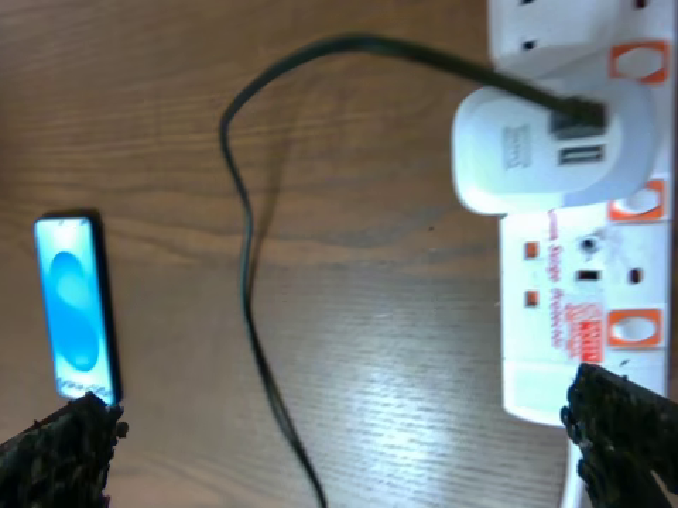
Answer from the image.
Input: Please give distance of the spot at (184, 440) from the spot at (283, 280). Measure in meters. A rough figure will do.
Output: The vector from the spot at (184, 440) to the spot at (283, 280) has a length of 0.16 m.
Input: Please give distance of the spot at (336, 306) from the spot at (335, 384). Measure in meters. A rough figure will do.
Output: The vector from the spot at (336, 306) to the spot at (335, 384) has a length of 0.05 m.
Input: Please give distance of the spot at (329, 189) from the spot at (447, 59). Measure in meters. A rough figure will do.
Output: The vector from the spot at (329, 189) to the spot at (447, 59) has a length of 0.09 m.
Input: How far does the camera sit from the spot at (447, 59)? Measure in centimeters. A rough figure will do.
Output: The spot at (447, 59) sits 23 cm from the camera.
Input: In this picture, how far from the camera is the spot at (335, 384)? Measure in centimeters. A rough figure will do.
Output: Relative to the camera, the spot at (335, 384) sits at a depth of 29 cm.
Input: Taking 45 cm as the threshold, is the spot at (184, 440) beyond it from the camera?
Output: No
